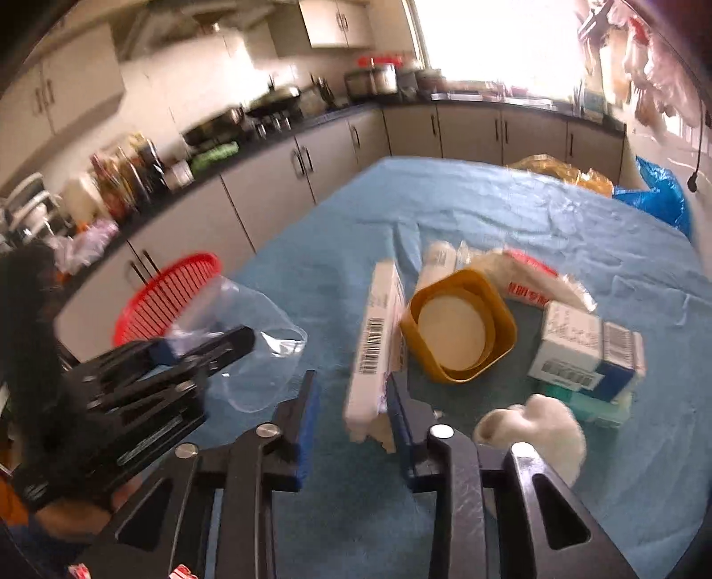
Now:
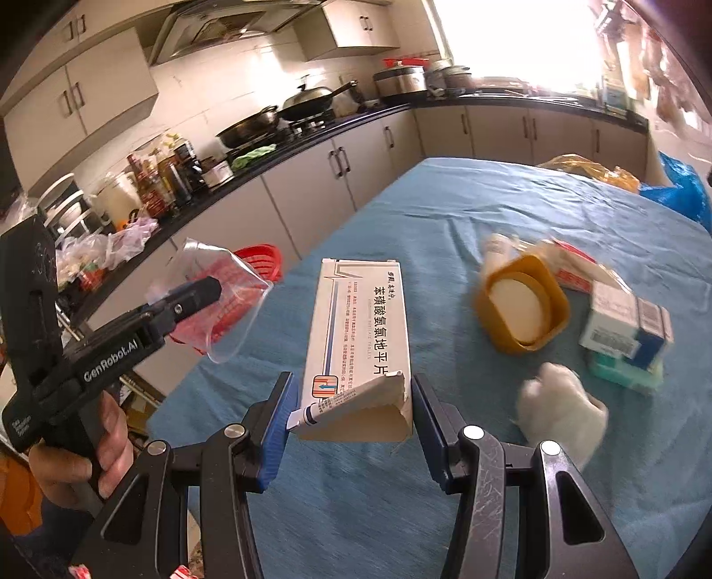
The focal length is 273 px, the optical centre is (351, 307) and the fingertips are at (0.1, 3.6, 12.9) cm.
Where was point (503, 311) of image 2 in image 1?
[430, 335]
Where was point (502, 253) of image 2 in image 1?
[442, 265]
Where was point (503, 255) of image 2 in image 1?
[444, 268]
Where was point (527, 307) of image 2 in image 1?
[465, 329]
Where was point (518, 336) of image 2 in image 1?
[449, 364]
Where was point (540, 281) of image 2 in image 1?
[483, 299]
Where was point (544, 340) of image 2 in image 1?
[481, 368]
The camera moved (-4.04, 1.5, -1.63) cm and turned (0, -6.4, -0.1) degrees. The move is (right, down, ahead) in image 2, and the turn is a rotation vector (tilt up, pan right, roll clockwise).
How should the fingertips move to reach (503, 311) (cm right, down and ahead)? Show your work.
Match in image 1: (430, 335)
Lens distortion: too large to triangulate
Depth by eye ≈ 18.5 cm
Right of the camera ≈ 11.7 cm
Down from the camera ≈ 0.3 cm
Offset = (right, down, depth) - fingertips = (11.7, 0.3, 18.5) - (0.1, 3.6, 12.9) = (11.6, -3.3, 5.6) cm
Is that point where the fingertips would close? no
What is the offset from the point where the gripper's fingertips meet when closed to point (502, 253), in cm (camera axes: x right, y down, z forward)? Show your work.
Match in image 1: (442, 265)
Lens distortion: too large to triangulate
Depth by eye ≈ 21.8 cm
Right of the camera ≈ 13.8 cm
Down from the camera ≈ -4.9 cm
Offset = (right, down, depth) - fingertips = (13.8, -4.9, 21.8) - (0.1, 3.6, 12.9) = (13.7, -8.5, 8.9) cm
Is that point where the fingertips would close? no
